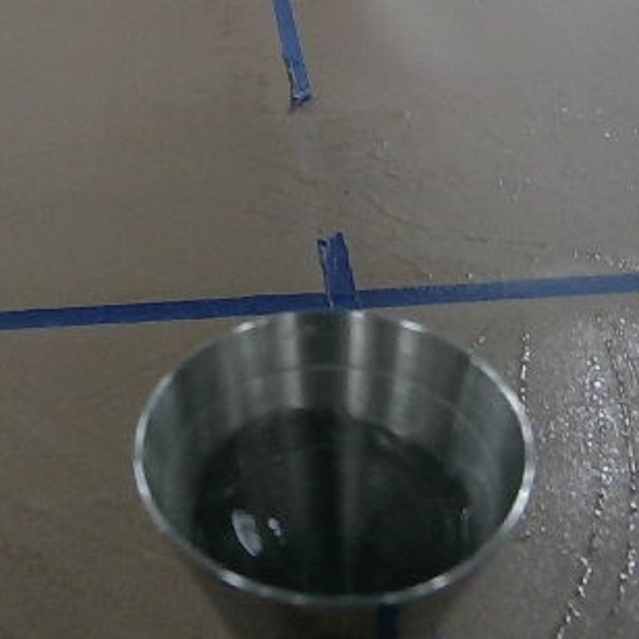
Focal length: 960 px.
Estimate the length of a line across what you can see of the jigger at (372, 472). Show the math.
Physical size ~ 4.5 cm
Edges: (205, 588), (502, 383)
Size in the image = sqrt((502 - 205)**2 + (588 - 383)**2) = 361 px
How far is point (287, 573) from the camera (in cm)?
13.9
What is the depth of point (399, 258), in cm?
34.9
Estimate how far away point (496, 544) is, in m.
0.115
